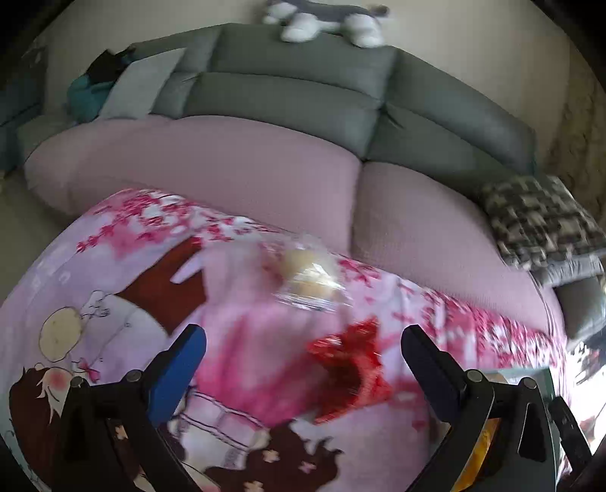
* **the spot at pixel [411, 274] observed depth (cm):** 32.2
* **dist the spot at pixel [214, 324] to the spot at pixel [445, 316] (cm):** 27.6
* **the spot at pixel [330, 143] vs the spot at pixel [214, 324] farther:** spot at pixel [330, 143]
* **distance between the spot at pixel [207, 255] and the spot at pixel [411, 274] (cm):** 28.2
* **real distance the spot at pixel [362, 250] to the spot at pixel [330, 143] (cm):** 50.6
* **camera-to-spot at pixel [362, 250] distance (cm):** 36.8
